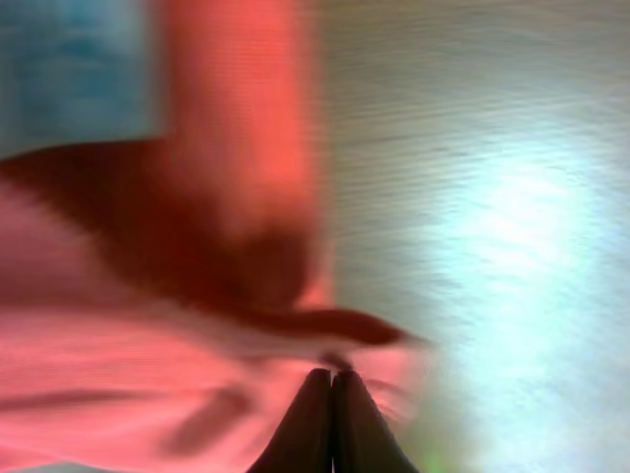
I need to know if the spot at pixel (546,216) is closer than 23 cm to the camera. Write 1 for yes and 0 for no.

1

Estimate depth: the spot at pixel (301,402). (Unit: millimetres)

75 mm

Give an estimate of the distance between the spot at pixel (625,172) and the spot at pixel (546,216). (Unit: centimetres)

2.6 cm

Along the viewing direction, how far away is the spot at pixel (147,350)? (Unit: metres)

0.145 m

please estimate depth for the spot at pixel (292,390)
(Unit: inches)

6.3 in

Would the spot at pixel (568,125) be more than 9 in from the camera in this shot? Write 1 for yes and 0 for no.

0

